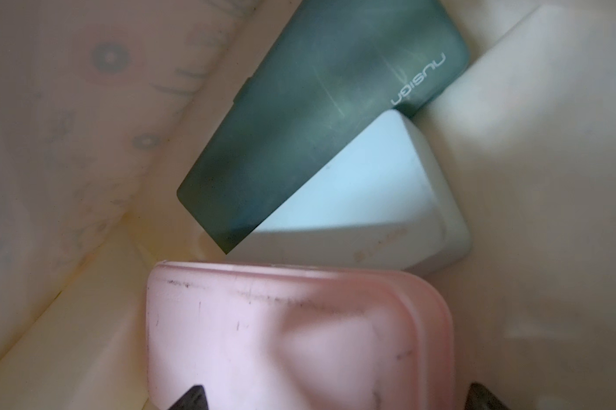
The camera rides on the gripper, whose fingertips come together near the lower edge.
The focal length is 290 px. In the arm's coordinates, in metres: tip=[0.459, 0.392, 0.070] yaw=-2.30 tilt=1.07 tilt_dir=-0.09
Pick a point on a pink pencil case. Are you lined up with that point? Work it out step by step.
Pink pencil case: at (290, 358)
Going straight down, the gripper lands at: (333, 404)
Error right in the picture ≈ -0.009 m
Error up in the picture ≈ 0.013 m
Picture right, in the arm's axes = (cos(yaw), sin(yaw)) = (cos(-2.30), sin(-2.30)) = (-0.666, -0.746)
Picture up, in the arm's axes = (-sin(yaw), cos(yaw)) = (0.746, -0.666)
Move = error right × picture right + error up × picture up = -0.009 × (-0.666, -0.746) + 0.013 × (0.746, -0.666) = (0.016, -0.002) m
Goal = tip + move = (0.459, 0.392) + (0.016, -0.002) = (0.475, 0.390) m
Distance to move = √(0.016² + (-0.002)²) = 0.016 m
Lined up (within 0.02 m)? 0.016 < 0.02, so yes
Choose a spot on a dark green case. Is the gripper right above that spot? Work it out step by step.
Dark green case: at (317, 117)
Going straight down, the gripper lands at: (333, 404)
Error right in the picture ≈ -0.009 m
Error up in the picture ≈ 0.110 m
Picture right, in the arm's axes = (cos(yaw), sin(yaw)) = (cos(-2.30), sin(-2.30)) = (-0.666, -0.746)
Picture up, in the arm's axes = (-sin(yaw), cos(yaw)) = (0.746, -0.666)
Move = error right × picture right + error up × picture up = -0.009 × (-0.666, -0.746) + 0.110 × (0.746, -0.666) = (0.088, -0.067) m
Goal = tip + move = (0.459, 0.392) + (0.088, -0.067) = (0.547, 0.325) m
Distance to move = √(0.088² + (-0.067)²) = 0.111 m
Lined up (within 0.02 m)? 0.111 ≥ 0.02, so no
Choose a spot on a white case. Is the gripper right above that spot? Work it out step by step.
White case: at (366, 198)
Going straight down, the gripper lands at: (333, 404)
Error right in the picture ≈ 0.005 m
Error up in the picture ≈ 0.071 m
Picture right, in the arm's axes = (cos(yaw), sin(yaw)) = (cos(-2.30), sin(-2.30)) = (-0.666, -0.746)
Picture up, in the arm's axes = (-sin(yaw), cos(yaw)) = (0.746, -0.666)
Move = error right × picture right + error up × picture up = 0.005 × (-0.666, -0.746) + 0.071 × (0.746, -0.666) = (0.050, -0.051) m
Goal = tip + move = (0.459, 0.392) + (0.050, -0.051) = (0.509, 0.341) m
Distance to move = √(0.050² + (-0.051)²) = 0.071 m
Lined up (within 0.02 m)? 0.071 ≥ 0.02, so no
